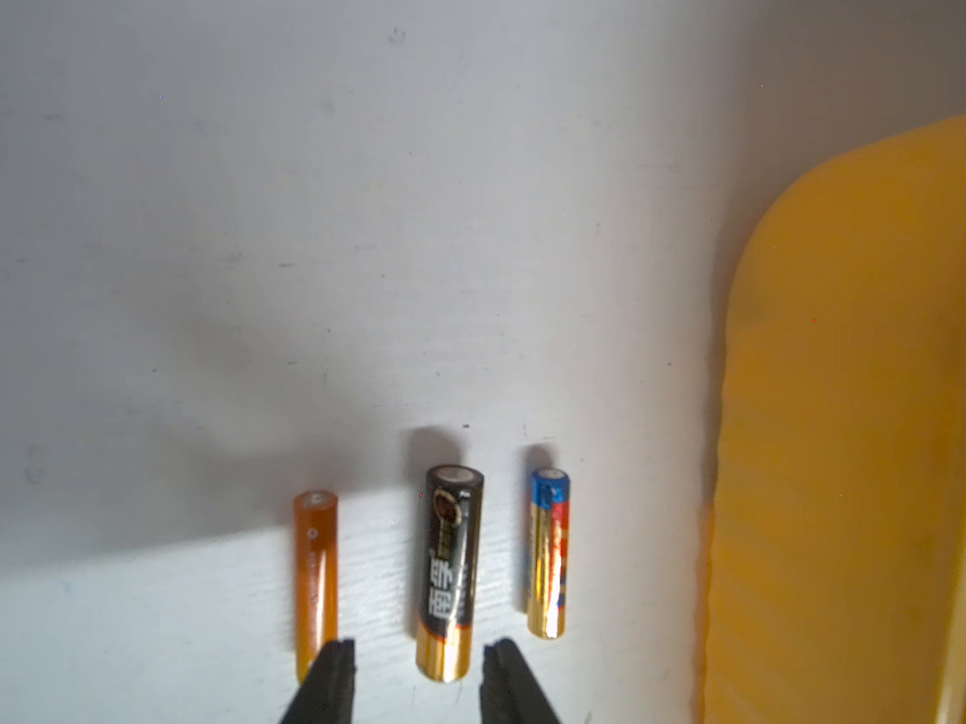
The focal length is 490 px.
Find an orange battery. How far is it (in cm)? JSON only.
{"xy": [314, 506], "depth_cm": 11.0}
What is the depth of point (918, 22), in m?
0.137
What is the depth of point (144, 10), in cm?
9.3
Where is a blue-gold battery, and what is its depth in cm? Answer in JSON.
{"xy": [548, 479], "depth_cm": 12.6}
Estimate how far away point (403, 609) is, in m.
0.129
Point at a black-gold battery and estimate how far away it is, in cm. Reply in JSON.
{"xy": [451, 482], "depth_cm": 11.5}
